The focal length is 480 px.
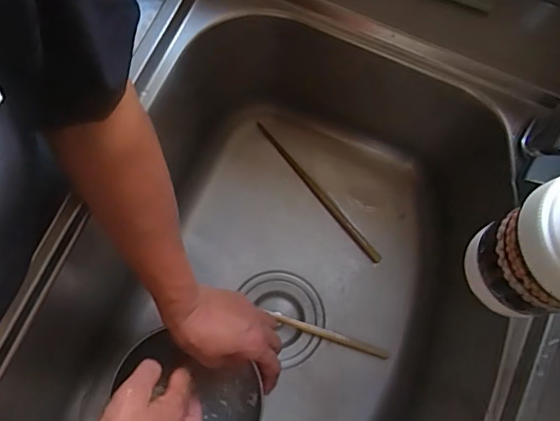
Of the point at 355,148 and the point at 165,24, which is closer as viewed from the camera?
the point at 165,24

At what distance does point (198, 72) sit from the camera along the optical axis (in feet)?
1.92

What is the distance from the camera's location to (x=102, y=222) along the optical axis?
14.42 inches

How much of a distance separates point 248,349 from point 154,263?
0.416 feet

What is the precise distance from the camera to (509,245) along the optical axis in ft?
0.55

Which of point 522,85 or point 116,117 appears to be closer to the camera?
point 116,117

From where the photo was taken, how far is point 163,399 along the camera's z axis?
1.401 feet

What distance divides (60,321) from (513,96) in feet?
1.69

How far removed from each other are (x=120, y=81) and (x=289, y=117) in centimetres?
36.7

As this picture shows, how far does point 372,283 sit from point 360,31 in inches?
11.24

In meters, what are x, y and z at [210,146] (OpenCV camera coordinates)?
(-0.086, -0.080, 0.604)

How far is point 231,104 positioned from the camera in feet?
1.96

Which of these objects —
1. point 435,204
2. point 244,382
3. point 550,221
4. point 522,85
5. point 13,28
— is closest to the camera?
point 550,221

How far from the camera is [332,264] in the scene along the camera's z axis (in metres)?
0.58

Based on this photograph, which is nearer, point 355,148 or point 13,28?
point 13,28

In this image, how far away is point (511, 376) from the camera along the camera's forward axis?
369mm

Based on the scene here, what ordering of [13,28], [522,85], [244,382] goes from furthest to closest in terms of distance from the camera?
[244,382]
[522,85]
[13,28]

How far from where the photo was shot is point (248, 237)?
590mm

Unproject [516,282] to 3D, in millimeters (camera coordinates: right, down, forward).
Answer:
(82, 25, 167)

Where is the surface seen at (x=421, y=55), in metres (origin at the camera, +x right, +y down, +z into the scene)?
(0.125, -0.136, 0.425)

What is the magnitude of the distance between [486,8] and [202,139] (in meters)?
0.34

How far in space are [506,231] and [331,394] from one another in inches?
16.65

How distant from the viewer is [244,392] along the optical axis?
0.48 metres
